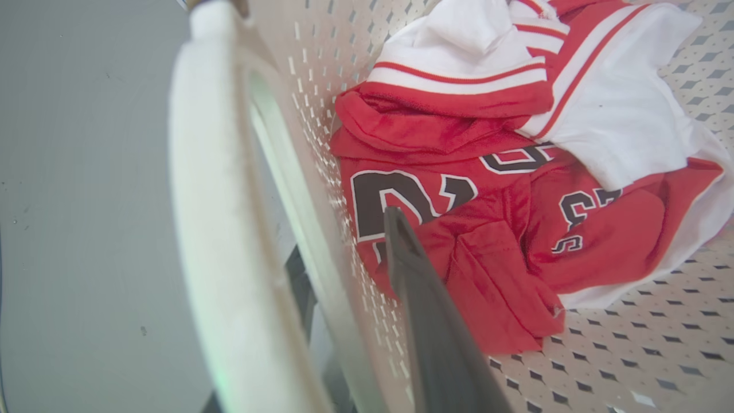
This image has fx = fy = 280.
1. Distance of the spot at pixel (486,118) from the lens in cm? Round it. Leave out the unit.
21
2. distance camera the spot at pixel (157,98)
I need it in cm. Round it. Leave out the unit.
45
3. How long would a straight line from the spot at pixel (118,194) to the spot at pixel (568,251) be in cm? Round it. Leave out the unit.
60
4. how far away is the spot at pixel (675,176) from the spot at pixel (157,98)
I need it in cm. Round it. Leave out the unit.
65
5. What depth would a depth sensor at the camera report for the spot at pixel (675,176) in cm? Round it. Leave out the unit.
20
